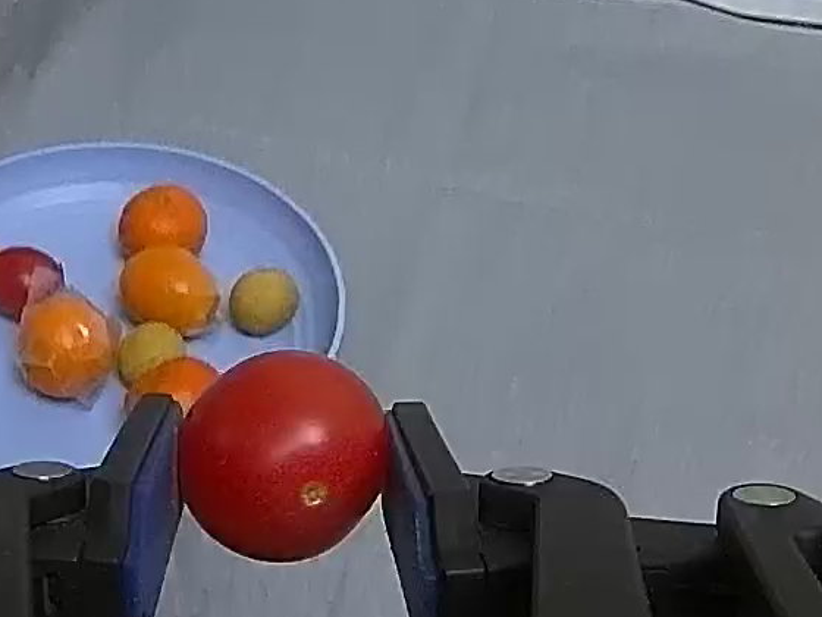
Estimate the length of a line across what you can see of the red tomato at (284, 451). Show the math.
Real size ≈ 2.7 cm
Endpoints: (284, 351), (284, 563)
Size in the image = 563 - 351 = 212 px
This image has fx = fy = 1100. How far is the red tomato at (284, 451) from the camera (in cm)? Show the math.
Depth = focal length * real size / size in the image = 1100 * 2.7 / 212 = 14.0 cm
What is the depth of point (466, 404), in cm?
43.2
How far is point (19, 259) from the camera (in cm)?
44.7
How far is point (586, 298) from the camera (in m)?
0.481
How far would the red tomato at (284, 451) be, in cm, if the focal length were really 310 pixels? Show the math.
Depth = focal length * real size / size in the image = 310 * 2.7 / 212 = 3.9 cm
